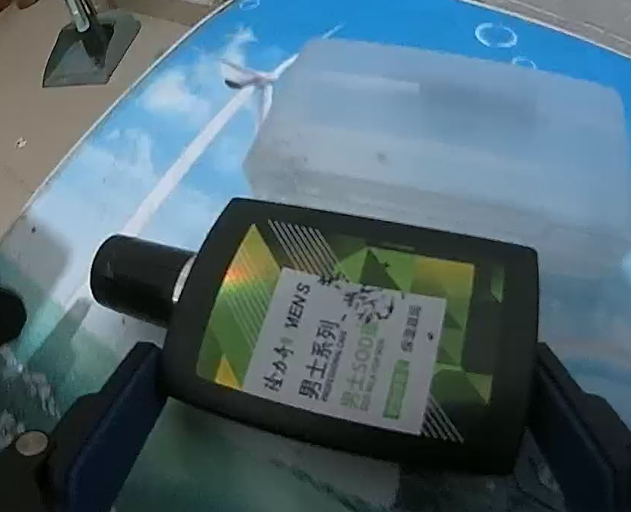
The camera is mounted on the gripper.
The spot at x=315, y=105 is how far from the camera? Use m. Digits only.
0.131
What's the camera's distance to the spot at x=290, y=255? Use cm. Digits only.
11.7
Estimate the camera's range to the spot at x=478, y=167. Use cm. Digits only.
11.4
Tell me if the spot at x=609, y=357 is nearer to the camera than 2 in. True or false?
False
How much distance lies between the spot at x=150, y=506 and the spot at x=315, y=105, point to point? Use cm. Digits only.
12.6
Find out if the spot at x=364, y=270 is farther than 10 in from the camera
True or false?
False
